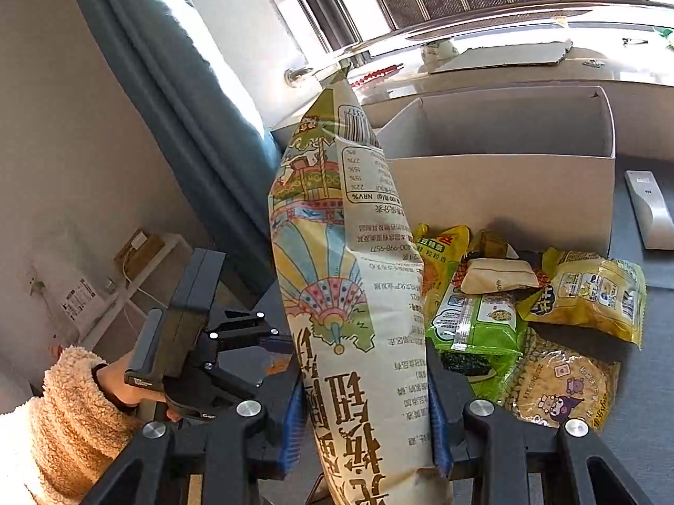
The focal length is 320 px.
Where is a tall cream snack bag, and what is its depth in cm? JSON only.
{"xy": [348, 264], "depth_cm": 9.0}
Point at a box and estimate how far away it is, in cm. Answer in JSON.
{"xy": [518, 162], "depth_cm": 25.3}
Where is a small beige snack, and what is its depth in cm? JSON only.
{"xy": [486, 276], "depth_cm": 25.4}
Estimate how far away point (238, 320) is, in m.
0.31
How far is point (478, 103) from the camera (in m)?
0.41
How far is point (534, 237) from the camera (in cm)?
30.3
